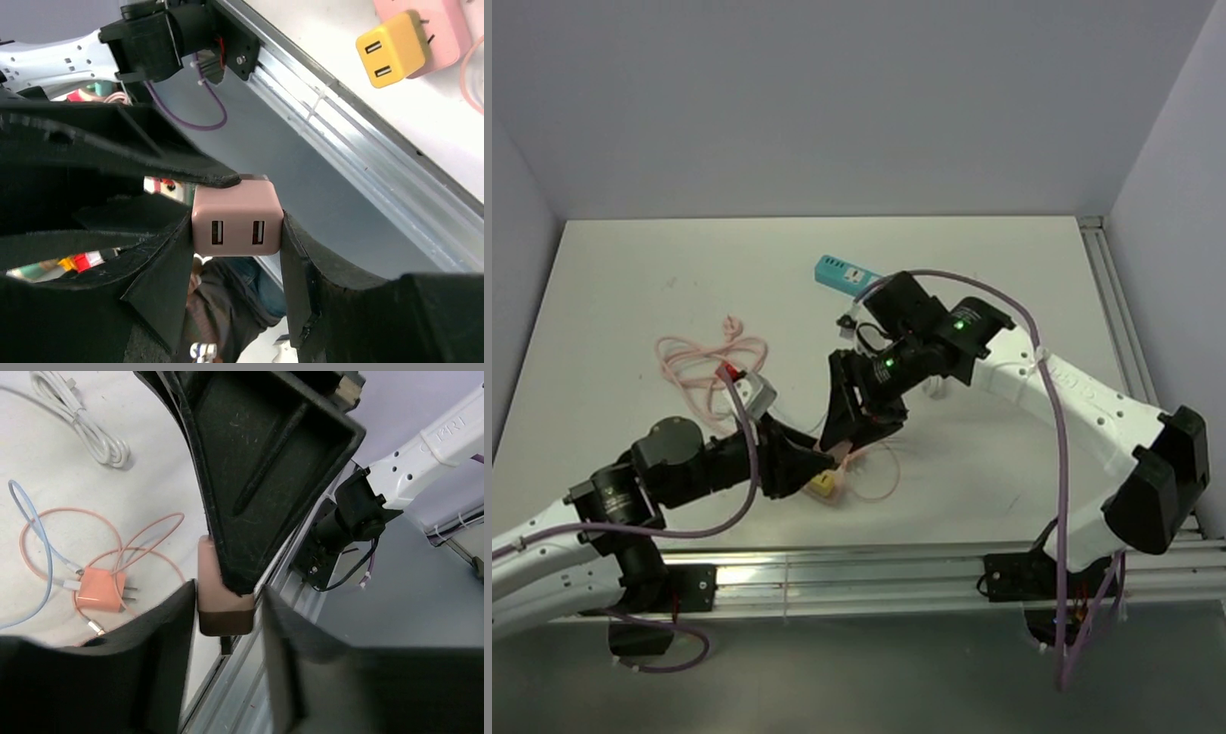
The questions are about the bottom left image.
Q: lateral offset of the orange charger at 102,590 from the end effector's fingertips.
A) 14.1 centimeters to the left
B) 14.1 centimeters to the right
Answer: A
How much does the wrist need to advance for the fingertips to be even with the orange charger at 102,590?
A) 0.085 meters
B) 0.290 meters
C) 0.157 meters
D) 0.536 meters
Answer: A
